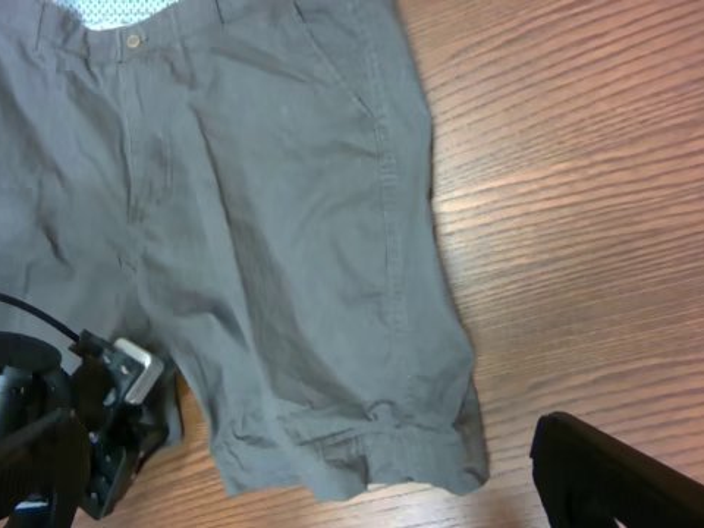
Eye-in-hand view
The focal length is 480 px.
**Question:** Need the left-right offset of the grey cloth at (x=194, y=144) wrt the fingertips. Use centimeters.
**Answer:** 11.7 centimeters left

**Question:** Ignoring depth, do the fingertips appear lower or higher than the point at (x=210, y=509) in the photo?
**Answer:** higher

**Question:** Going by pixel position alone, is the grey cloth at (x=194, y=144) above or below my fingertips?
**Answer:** above

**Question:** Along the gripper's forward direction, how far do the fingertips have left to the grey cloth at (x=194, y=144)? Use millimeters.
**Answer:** 403 millimeters

